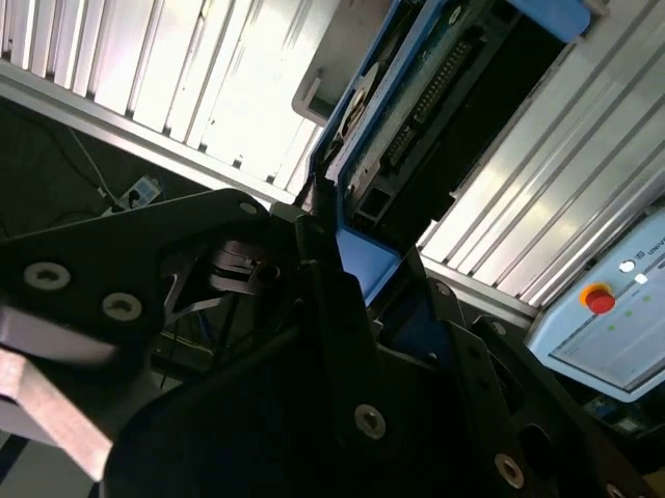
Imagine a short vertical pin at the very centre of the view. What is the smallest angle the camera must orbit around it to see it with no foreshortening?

59 deg.

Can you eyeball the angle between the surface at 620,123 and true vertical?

90 deg.

